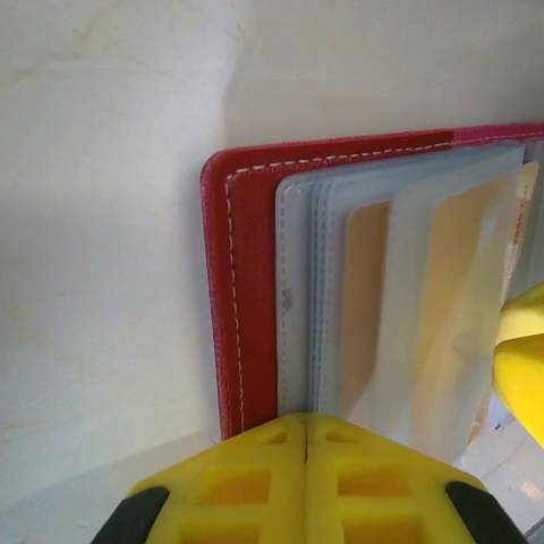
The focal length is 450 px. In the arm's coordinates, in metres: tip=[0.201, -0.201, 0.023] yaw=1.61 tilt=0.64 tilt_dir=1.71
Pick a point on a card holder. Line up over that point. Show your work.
Card holder: at (249, 283)
Going straight down, the gripper lands at: (284, 415)
Gap right in the image ≈ -0.011 m
Gap up in the image ≈ 0.038 m
Image right, in the arm's axes = (cos(yaw), sin(yaw)) = (cos(1.61), sin(1.61)) = (-0.039, 0.999)
Image up, in the arm's axes = (-sin(yaw), cos(yaw)) = (-0.999, -0.039)
Move = gap right * image right + gap up * image up = -0.011 * (-0.039, 0.999) + 0.038 * (-0.999, -0.039) = (-0.038, -0.012) m
Target = tip + move = (0.201, -0.201) + (-0.038, -0.012) = (0.163, -0.213) m
Distance to move = sqrt((-0.038)^2 + (-0.012)^2) = 0.040 m
Lined up before moving (within 0.02 m)? 0.040 >= 0.02, so no
